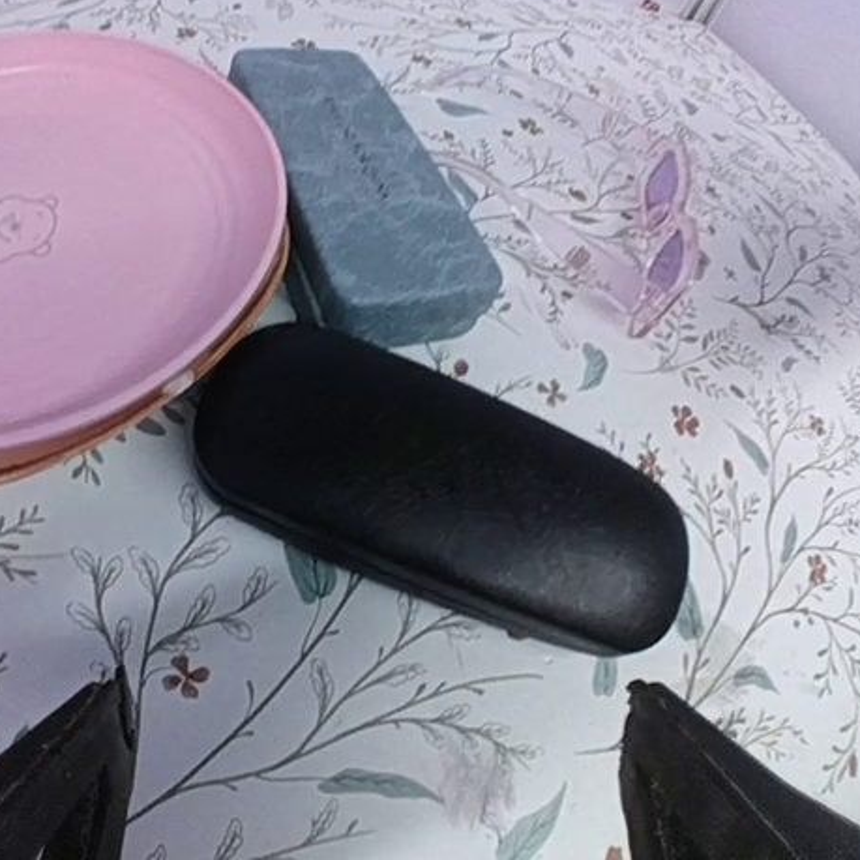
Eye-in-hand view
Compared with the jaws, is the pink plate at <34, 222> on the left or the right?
left
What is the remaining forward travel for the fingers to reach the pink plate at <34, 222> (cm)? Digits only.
15
